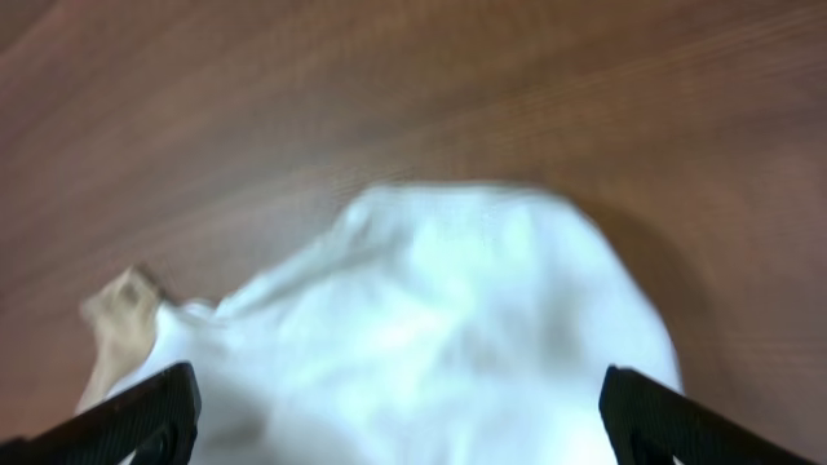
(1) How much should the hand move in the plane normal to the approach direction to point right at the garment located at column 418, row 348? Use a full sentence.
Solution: The in-plane displacement from the gripper axis to the garment located at column 418, row 348 amounts to 0.1 inches to the right and 2.5 inches down.
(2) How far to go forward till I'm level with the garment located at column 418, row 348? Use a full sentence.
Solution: Along the gripper's pointing direction, the garment located at column 418, row 348 lies ahead of the fingertips by 3.5 inches.
